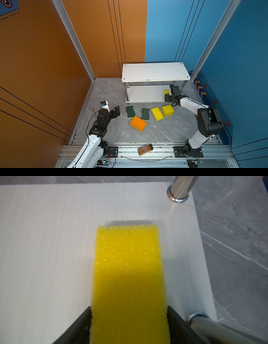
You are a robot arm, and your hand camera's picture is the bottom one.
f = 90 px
fingers-to-shelved yellow sponge near (127,263) vertical offset, tool frame (metres) ... up 0.04
range to the shelved yellow sponge near (127,263) (metres) ... 0.09
